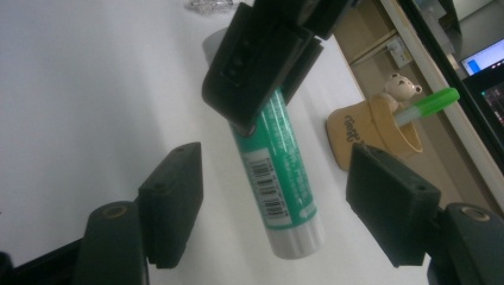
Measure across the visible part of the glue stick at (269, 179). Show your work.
Physical span ≈ 2.4 cm
Edges: (251, 185), (304, 168)
Span in pixels = sqrt((304 - 251)^2 + (185 - 168)^2) = 56 px
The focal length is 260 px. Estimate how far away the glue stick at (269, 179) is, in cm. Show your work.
Distance = focal length * physical span / span in pixels = 260 * 2.4 / 56 = 11.1 cm
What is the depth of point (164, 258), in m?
0.07
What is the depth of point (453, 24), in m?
3.23
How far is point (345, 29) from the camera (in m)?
1.61
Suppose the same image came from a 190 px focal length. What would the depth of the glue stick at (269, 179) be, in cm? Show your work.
Distance = focal length * physical span / span in pixels = 190 * 2.4 / 56 = 8.1 cm
